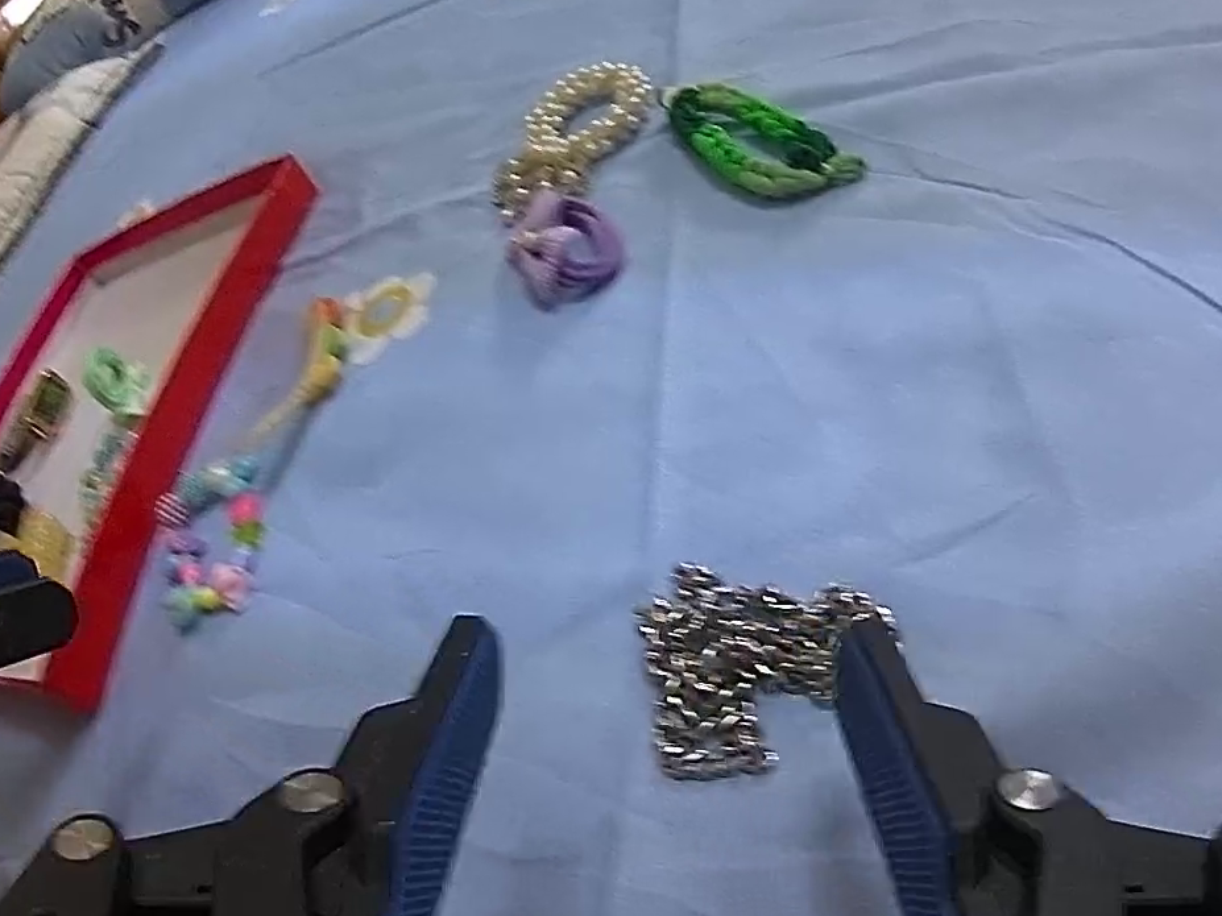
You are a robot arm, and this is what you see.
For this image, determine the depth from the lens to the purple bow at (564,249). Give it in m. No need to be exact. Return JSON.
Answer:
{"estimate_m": 0.26}
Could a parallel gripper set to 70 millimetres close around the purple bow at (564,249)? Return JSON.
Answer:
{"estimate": true}
